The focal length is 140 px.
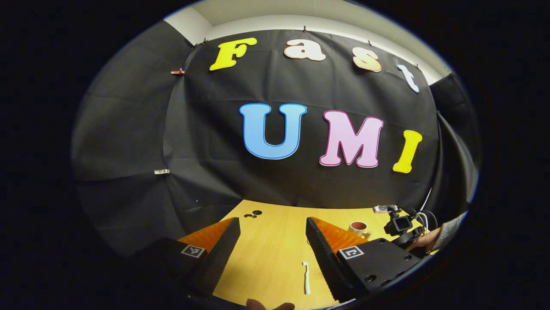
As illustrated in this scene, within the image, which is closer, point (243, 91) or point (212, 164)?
point (243, 91)

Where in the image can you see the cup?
[358,227]

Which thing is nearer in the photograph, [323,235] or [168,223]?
[323,235]

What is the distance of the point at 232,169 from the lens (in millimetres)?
747

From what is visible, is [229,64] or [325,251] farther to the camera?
[229,64]

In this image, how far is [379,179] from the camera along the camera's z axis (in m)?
0.639

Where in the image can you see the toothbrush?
(307,277)

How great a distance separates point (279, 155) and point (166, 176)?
639 mm

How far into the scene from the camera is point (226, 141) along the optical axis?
0.713m

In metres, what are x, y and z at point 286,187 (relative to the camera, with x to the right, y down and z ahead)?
(0.064, 0.183, 0.747)

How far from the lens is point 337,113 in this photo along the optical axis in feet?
1.949

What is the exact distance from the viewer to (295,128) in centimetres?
64.2

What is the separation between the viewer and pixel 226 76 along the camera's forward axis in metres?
0.618

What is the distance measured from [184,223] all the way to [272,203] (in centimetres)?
57.2

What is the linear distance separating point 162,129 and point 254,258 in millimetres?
858

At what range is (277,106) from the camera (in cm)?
62.6

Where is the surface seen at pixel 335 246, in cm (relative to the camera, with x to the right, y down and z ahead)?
(4.7, 7.8, 7.8)

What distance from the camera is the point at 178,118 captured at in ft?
2.170

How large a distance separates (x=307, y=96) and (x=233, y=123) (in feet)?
1.340
